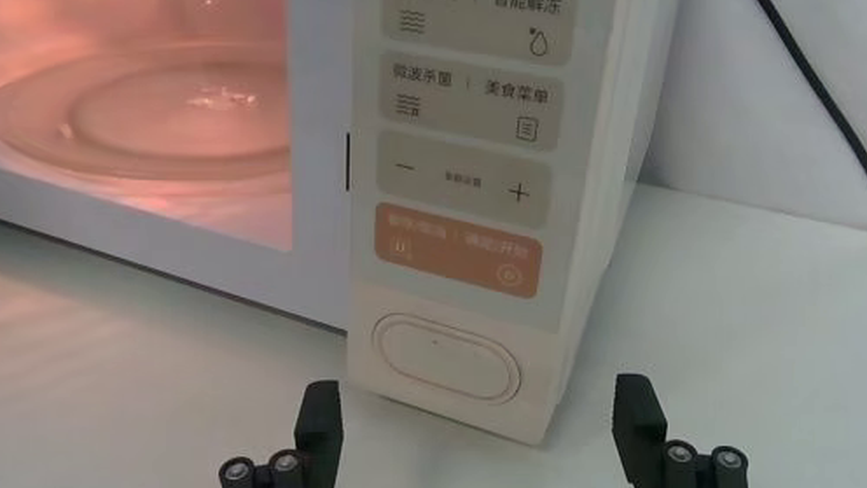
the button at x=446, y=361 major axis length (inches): 2
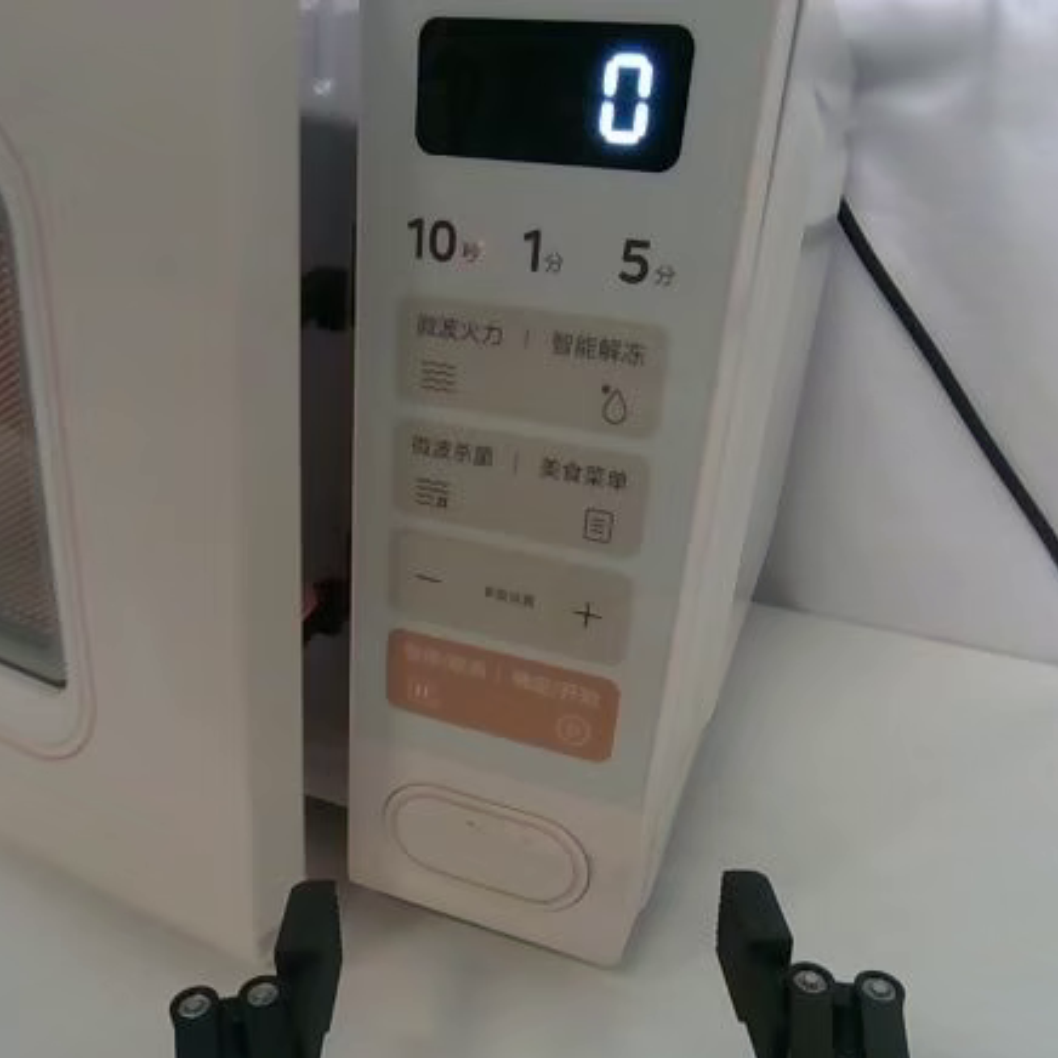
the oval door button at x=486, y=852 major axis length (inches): 2
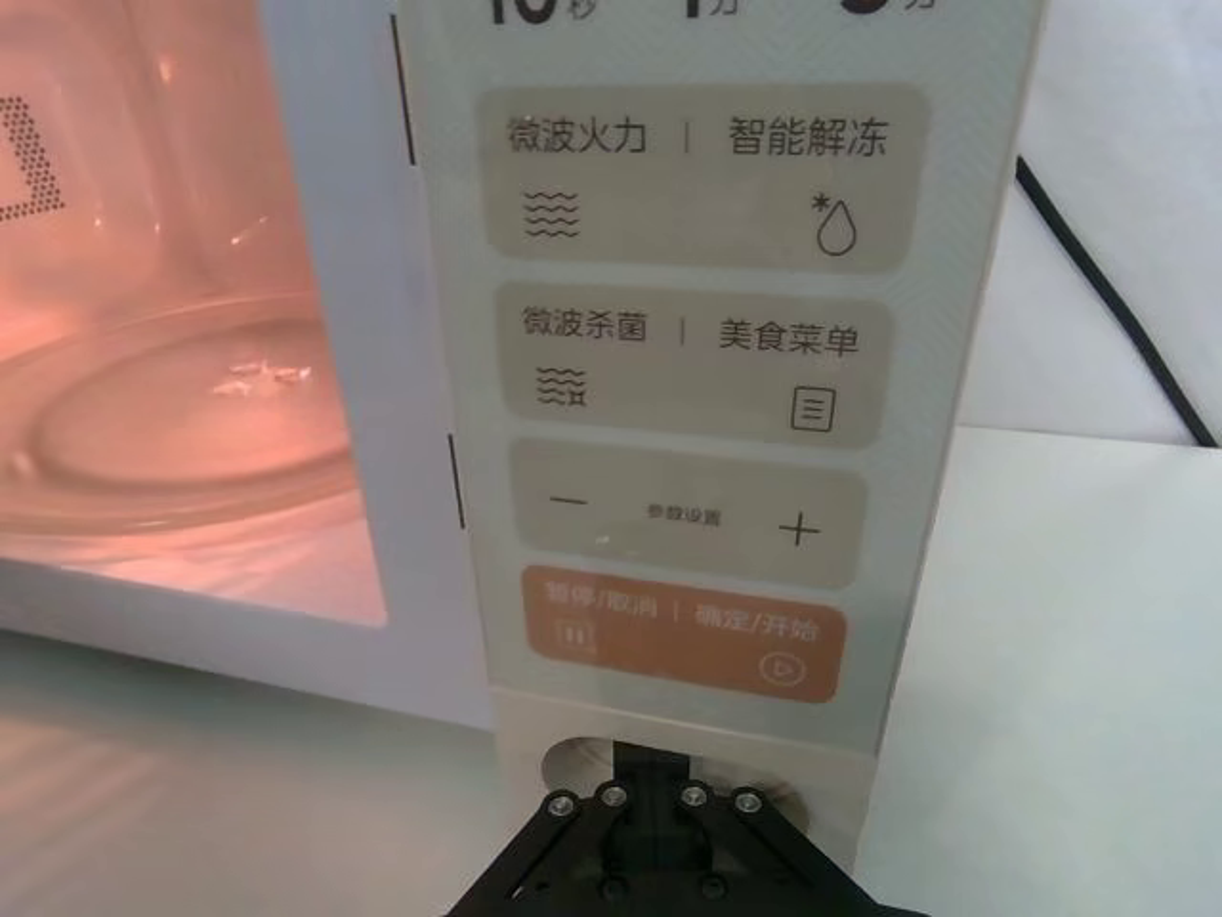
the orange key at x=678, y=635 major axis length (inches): 2
